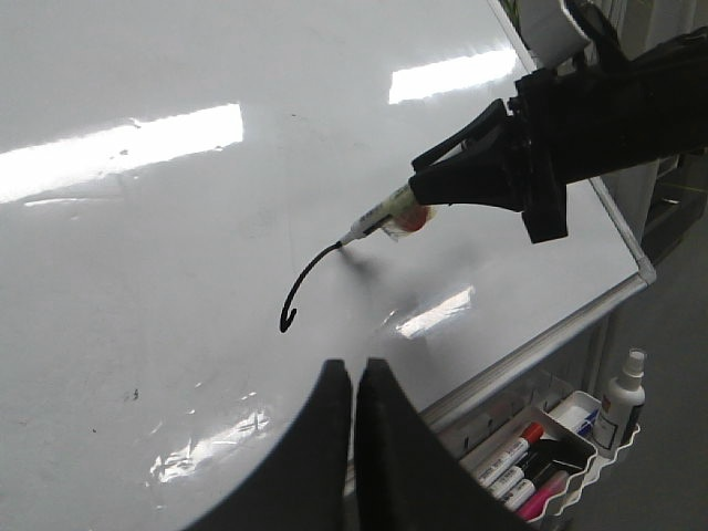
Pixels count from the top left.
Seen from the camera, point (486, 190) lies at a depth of 13.1 in.
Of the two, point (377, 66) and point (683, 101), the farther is point (377, 66).
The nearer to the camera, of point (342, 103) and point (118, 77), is point (118, 77).
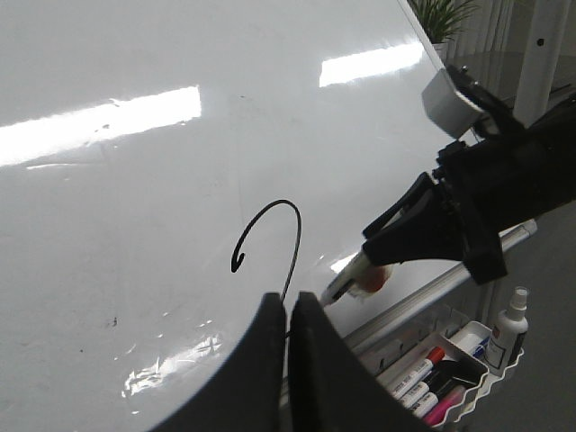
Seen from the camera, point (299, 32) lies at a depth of 20.0 in.
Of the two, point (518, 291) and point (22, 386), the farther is point (518, 291).
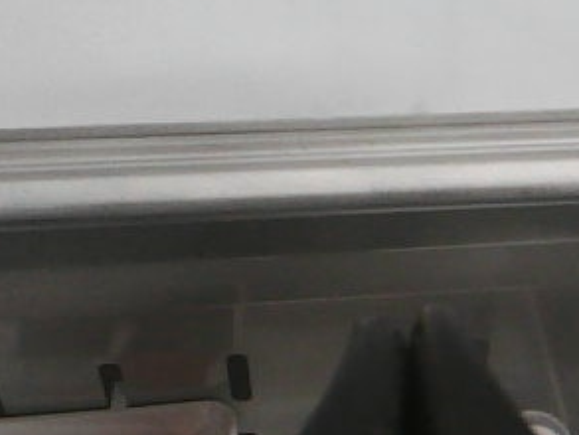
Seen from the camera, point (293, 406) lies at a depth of 13.4 in.
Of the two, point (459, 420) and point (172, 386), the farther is point (172, 386).
